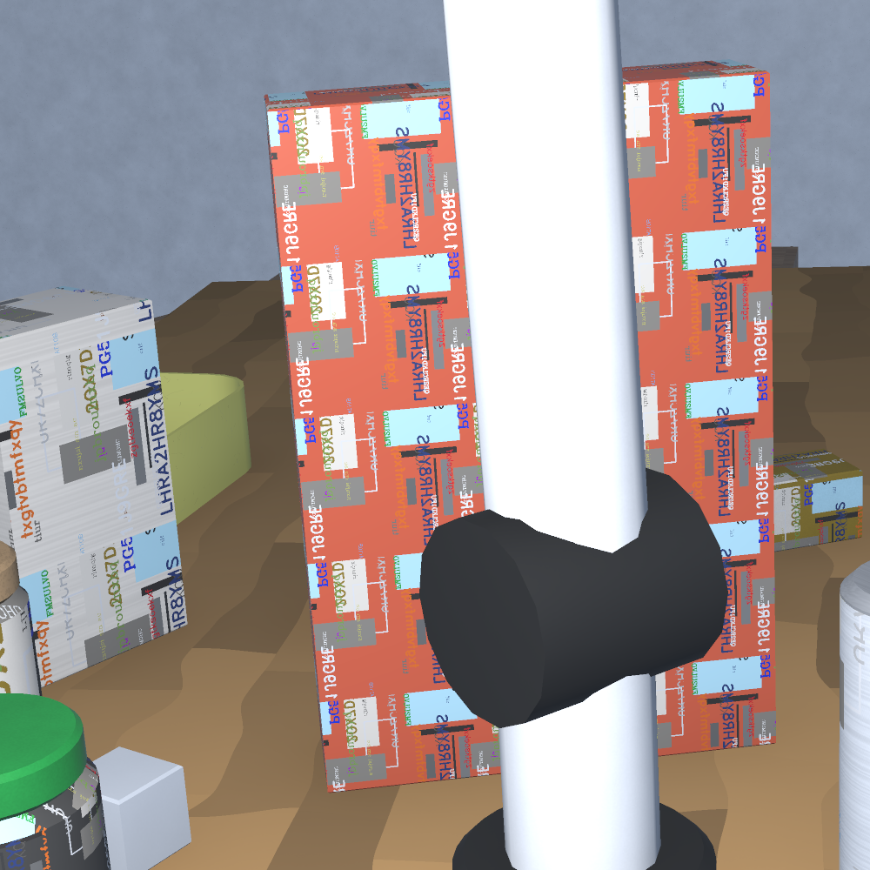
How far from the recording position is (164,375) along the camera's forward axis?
1.205m

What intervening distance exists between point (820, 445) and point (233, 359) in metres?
0.510

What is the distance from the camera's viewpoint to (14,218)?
3.823 meters

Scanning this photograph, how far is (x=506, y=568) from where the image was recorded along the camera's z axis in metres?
0.555

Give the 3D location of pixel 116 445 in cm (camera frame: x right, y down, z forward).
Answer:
(-15.3, 0.5, 87.4)

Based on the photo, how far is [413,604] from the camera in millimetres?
725

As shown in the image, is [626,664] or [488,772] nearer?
[626,664]

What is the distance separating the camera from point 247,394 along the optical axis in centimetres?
134.6

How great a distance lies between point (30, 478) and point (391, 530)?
0.210 metres

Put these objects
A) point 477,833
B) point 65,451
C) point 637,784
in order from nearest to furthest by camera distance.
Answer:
1. point 637,784
2. point 477,833
3. point 65,451

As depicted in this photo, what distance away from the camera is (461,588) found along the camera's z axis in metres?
0.580

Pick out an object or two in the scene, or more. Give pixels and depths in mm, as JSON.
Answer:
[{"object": "block", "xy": [142, 808], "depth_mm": 686}]

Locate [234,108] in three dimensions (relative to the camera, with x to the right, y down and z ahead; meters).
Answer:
(-0.400, -0.651, 3.638)

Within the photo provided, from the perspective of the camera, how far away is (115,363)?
0.866 meters

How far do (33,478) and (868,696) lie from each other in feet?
1.394

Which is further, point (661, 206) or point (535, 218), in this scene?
point (661, 206)

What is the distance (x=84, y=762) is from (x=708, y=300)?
29.4 centimetres

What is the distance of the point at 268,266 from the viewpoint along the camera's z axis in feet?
12.210
